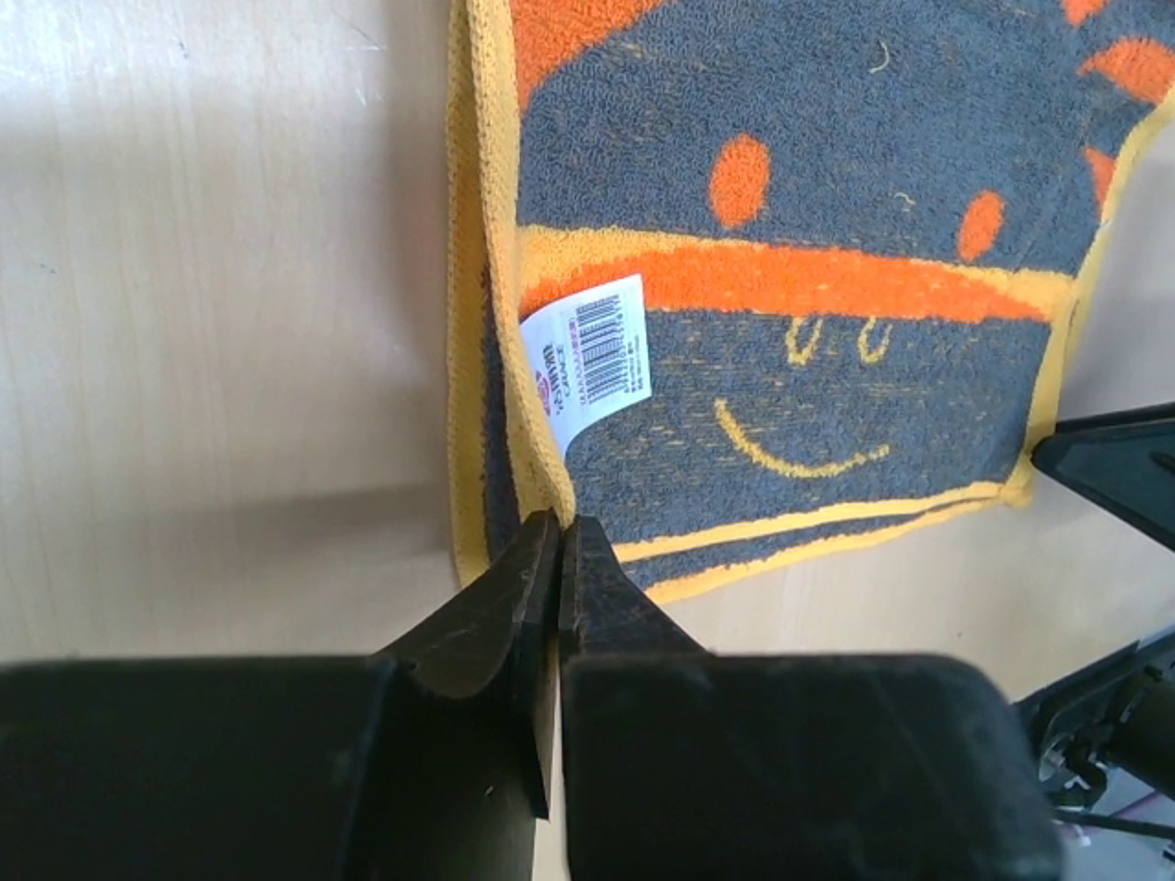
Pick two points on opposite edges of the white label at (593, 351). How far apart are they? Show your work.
True size ≈ 3.0 cm
Edge pixels: (576, 294), (613, 412)
Size in pixels = √((613 − 576)² + (412 − 294)²) = 124 px
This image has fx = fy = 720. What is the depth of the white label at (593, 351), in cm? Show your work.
Distance from the camera = focal length × true size / size in pixels = 720 × 3.0 / 124 = 17.4 cm
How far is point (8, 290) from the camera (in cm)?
11.2
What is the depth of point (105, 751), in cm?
3.1
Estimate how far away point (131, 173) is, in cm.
11.5
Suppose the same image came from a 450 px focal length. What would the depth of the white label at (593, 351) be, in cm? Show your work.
Distance from the camera = focal length × true size / size in pixels = 450 × 3.0 / 124 = 10.9 cm
